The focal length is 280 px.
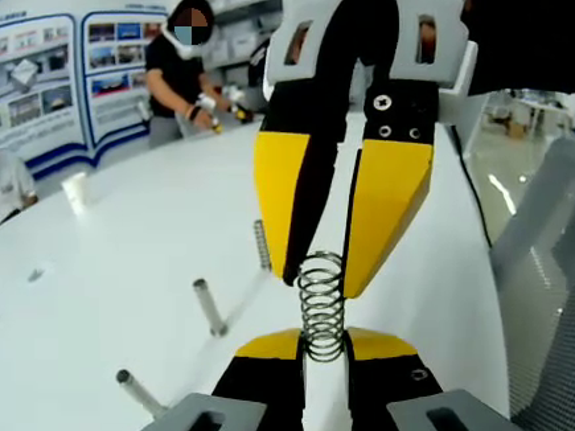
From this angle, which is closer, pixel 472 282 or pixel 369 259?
pixel 369 259

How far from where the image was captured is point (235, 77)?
2.73 m

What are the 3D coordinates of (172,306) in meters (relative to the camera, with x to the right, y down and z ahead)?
(-0.122, 0.095, 0.267)

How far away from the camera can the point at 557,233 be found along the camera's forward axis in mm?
180

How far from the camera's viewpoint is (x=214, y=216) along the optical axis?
17.83 inches

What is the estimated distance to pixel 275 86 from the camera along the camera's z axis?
0.09m

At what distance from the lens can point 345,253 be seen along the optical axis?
8.1 centimetres

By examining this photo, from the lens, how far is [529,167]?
7.543 ft

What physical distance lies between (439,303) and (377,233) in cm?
20.8

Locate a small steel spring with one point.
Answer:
(319, 303)

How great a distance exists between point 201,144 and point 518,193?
2.46m

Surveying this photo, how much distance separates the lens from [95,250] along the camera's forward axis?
380mm

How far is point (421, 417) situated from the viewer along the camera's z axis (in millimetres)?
47

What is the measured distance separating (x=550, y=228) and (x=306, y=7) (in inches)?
11.55

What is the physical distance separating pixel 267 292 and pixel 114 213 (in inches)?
16.66

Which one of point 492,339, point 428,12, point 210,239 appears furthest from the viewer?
point 210,239

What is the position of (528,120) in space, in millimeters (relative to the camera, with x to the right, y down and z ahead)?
(4256, -1647, 3415)

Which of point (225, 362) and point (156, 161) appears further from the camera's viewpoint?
point (156, 161)
